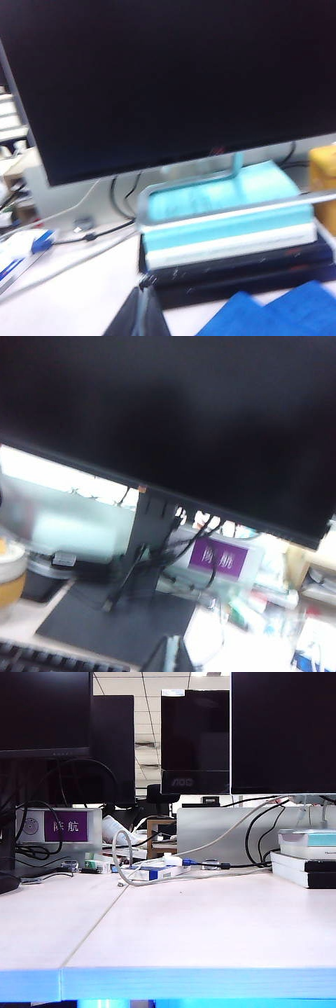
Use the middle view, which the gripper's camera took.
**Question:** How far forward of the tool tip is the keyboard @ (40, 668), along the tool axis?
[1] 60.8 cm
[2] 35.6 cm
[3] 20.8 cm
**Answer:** 3

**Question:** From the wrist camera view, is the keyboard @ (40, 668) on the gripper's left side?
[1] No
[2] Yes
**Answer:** 2

